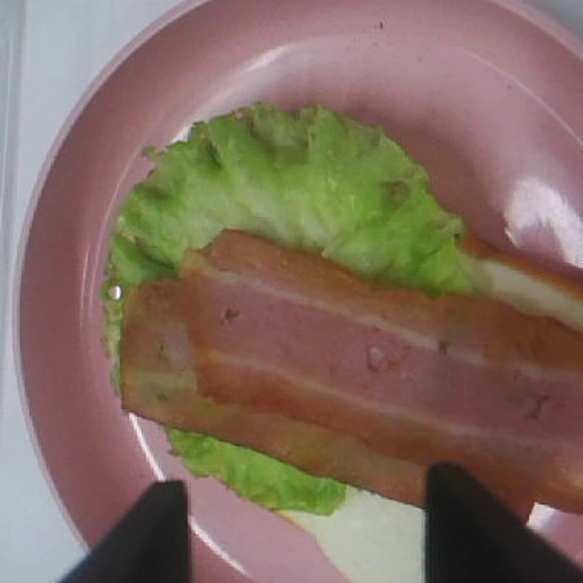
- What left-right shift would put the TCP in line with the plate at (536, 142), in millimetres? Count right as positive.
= +64
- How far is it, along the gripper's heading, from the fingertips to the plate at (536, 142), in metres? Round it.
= 0.10
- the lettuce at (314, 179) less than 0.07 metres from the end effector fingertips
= no
